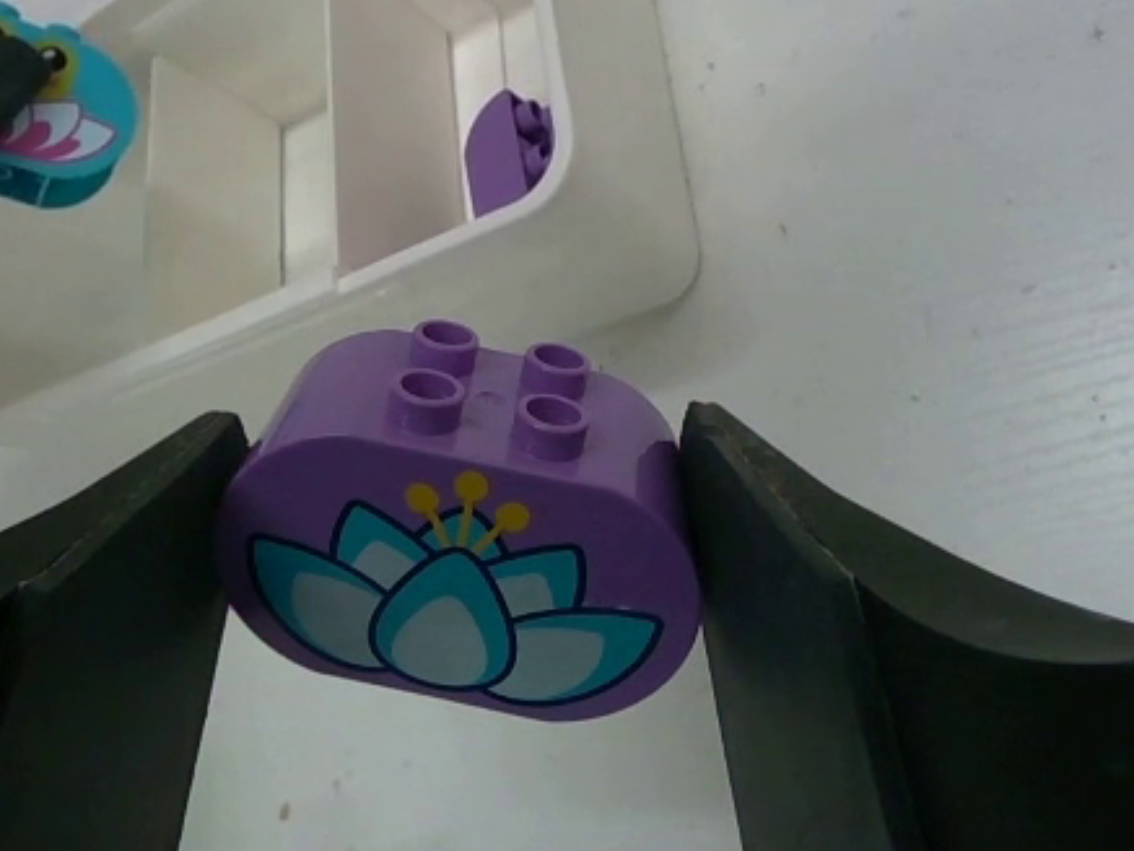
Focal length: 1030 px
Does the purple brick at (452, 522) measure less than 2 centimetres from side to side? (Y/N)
N
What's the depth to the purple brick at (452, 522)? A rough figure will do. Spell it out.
Twelve centimetres
